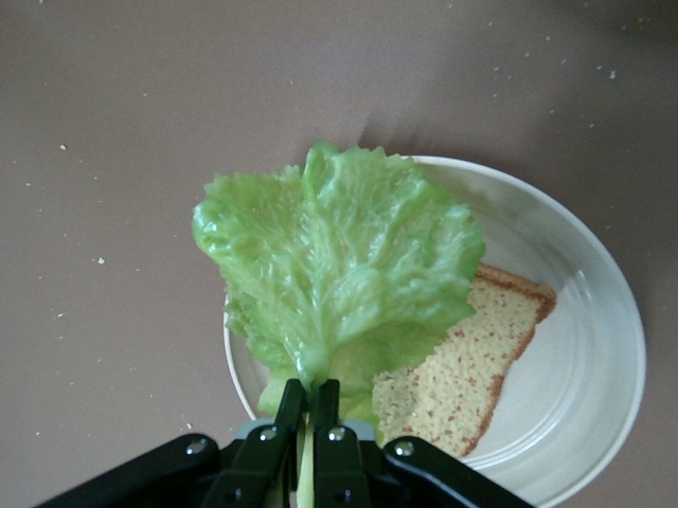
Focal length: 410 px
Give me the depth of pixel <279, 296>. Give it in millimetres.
140
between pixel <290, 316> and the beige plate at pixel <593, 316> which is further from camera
beige plate at pixel <593, 316>
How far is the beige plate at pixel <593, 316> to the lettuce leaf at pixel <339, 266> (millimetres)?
118
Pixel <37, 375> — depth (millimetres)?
321
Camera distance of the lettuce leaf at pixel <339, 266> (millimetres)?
143
